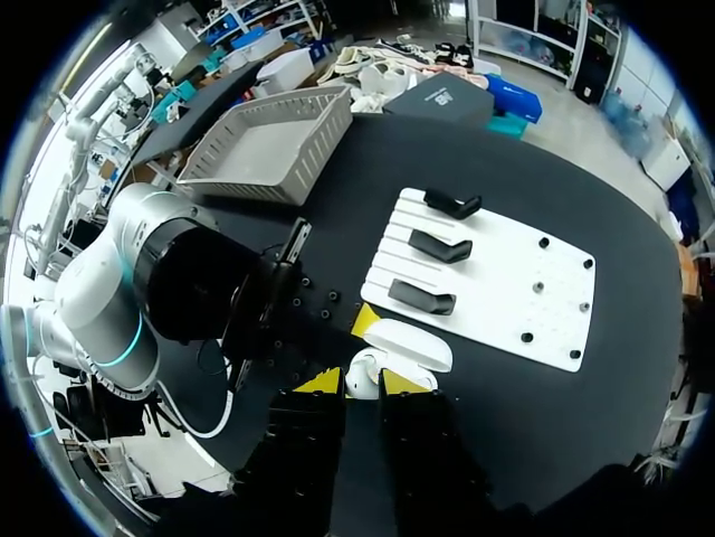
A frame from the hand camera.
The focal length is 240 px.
The point at (352, 405) has a depth from the camera of 9.9 in.
From the point at (461, 422) to the point at (494, 461) it is 3.1 in.
Seen from the camera, the point at (331, 208) lies at a depth of 12.9 in.
From the viewpoint of this photo, the point at (494, 461) is 7.4 in away.
Of the point at (461, 422) and the point at (351, 141), the camera is farther from the point at (351, 141).
